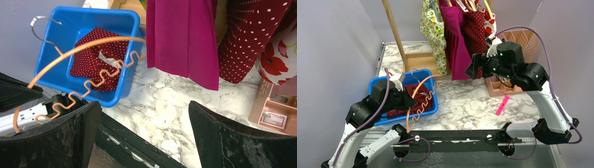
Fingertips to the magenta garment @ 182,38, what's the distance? Right now, the magenta garment @ 182,38 is 12.6 cm from the gripper tips.
